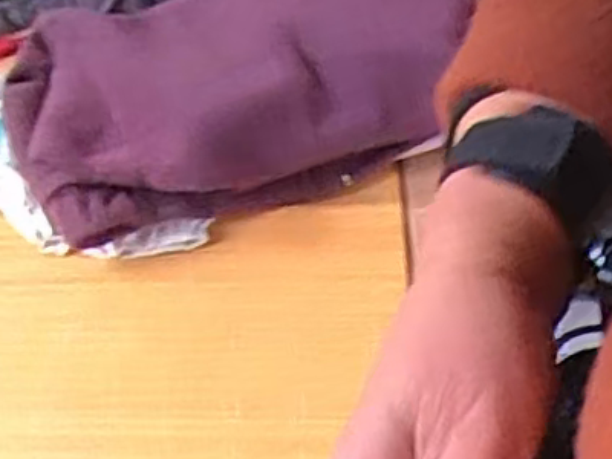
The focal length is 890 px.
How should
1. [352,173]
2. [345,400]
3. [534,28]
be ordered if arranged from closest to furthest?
1. [534,28]
2. [345,400]
3. [352,173]

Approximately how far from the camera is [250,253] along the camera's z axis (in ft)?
2.59

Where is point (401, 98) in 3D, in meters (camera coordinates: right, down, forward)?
(0.089, -0.122, 0.834)

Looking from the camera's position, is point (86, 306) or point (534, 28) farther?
point (86, 306)

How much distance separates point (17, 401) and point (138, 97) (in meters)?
0.29

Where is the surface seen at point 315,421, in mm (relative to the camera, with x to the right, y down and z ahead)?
(7, 145, 681)

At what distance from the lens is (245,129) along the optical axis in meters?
0.81

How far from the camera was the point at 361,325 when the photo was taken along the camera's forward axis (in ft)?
2.42

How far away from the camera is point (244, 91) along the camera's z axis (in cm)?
81.0

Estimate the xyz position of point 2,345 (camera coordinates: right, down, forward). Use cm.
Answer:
(-25.0, 9.5, 73.5)

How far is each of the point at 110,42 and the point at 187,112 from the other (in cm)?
12.7

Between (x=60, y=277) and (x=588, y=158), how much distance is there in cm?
56.3

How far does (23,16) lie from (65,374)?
416 mm

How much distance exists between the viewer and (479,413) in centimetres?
26.8

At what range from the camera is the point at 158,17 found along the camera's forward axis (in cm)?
89.4

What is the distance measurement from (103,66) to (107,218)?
157mm

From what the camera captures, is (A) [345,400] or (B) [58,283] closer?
(A) [345,400]

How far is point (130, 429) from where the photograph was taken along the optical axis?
68.2 cm

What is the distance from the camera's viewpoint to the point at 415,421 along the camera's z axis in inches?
10.63

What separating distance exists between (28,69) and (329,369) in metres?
0.41

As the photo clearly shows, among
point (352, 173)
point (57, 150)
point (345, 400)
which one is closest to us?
point (345, 400)

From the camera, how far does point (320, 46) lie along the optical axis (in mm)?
826

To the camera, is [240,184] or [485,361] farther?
[240,184]
